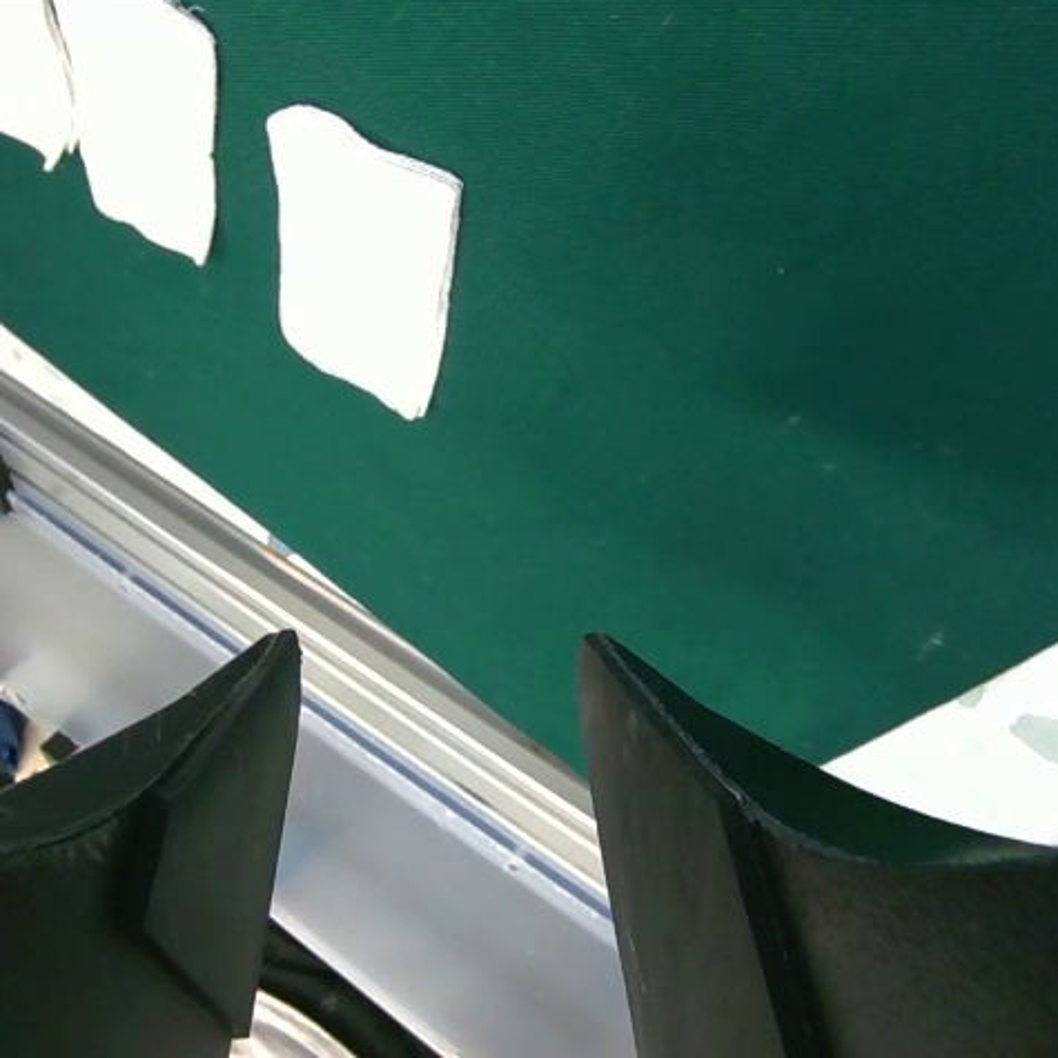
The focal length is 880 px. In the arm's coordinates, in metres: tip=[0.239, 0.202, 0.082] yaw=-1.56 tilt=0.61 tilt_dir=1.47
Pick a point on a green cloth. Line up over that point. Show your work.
Green cloth: at (780, 422)
Going straight down, the gripper lands at: (628, 421)
Error right in the image ~ 0.030 m
Error up in the image ~ 0.014 m
Image right, in the arm's axes = (cos(yaw), sin(yaw)) = (cos(-1.56), sin(-1.56)) = (0.011, -1.000)
Image up, in the arm's axes = (-sin(yaw), cos(yaw)) = (1.000, 0.011)
Move = error right * image right + error up * image up = 0.030 * (0.011, -1.000) + 0.014 * (1.000, 0.011) = (0.014, -0.030) m
Target = tip + move = (0.239, 0.202) + (0.014, -0.030) = (0.253, 0.172) m
Length of the move = sqrt(0.014**2 + (-0.030)**2) = 0.033 m
Lined up before moving (within 0.02 m)? 0.033 >= 0.02, so no
